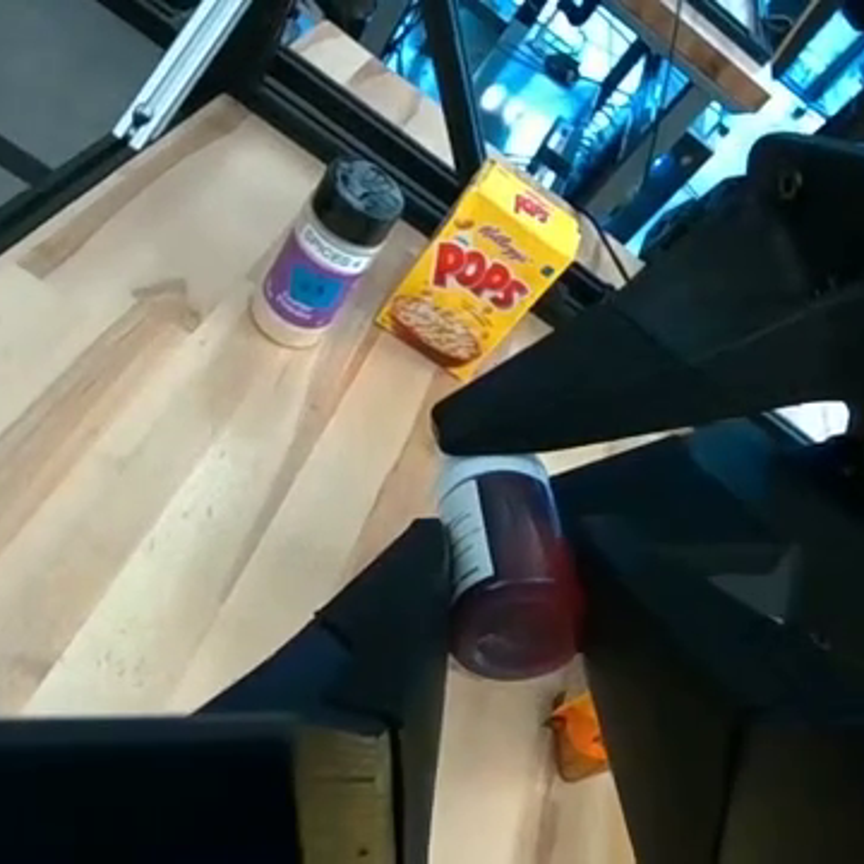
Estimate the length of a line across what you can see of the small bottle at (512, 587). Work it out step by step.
Real size ≈ 3.1 cm
Endpoints: (502, 457), (520, 679)
Size in the image = √((520 − 502)² + (679 − 457)²) = 223 px
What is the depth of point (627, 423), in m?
0.114
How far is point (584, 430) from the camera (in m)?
0.114
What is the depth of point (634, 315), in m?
0.123
